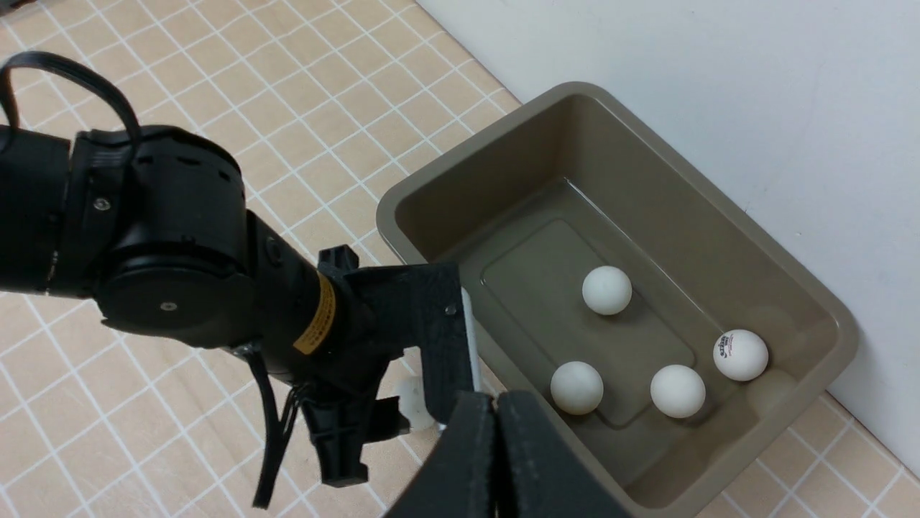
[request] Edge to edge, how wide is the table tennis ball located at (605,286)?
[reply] Approx. 4.0 centimeters
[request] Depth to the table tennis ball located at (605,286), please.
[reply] Approx. 53.0 centimeters
